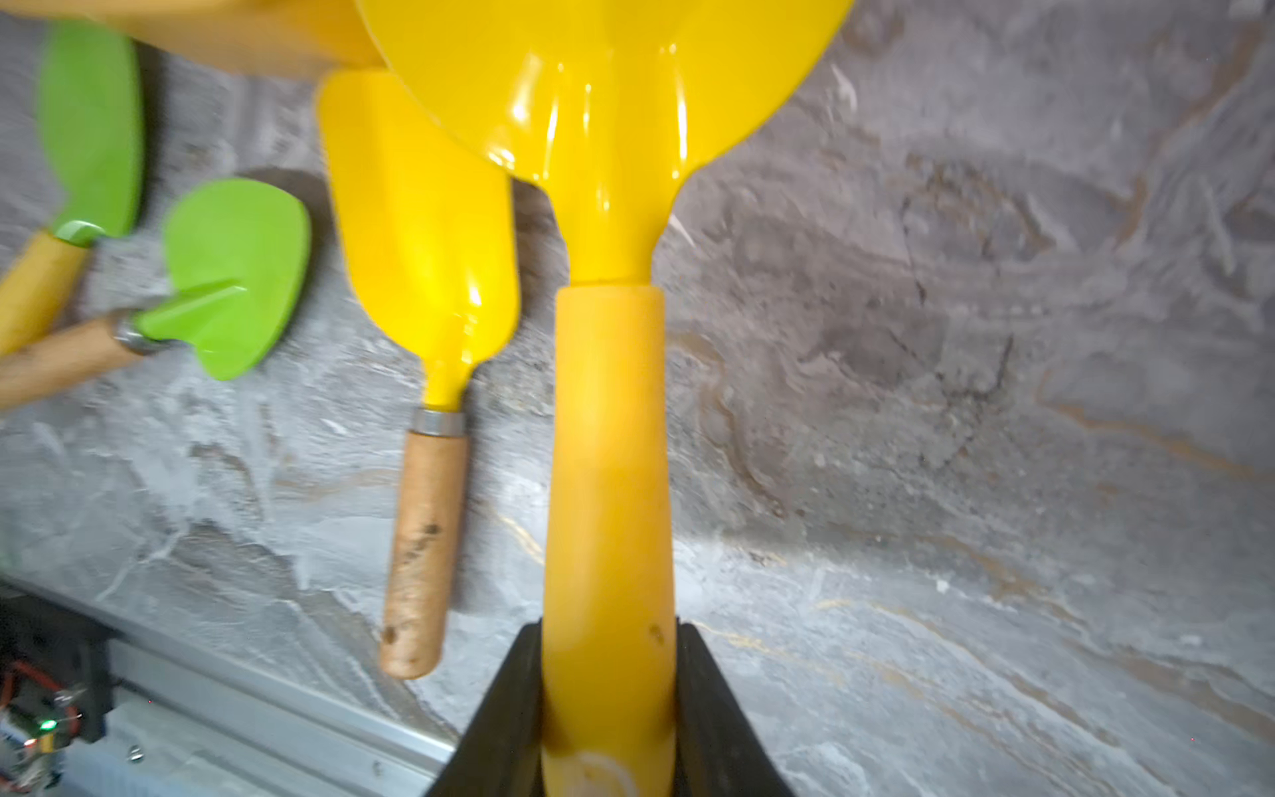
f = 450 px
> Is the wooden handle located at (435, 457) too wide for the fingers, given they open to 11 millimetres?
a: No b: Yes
b
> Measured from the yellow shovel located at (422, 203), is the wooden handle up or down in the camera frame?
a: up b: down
b
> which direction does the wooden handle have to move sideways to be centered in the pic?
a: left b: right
b
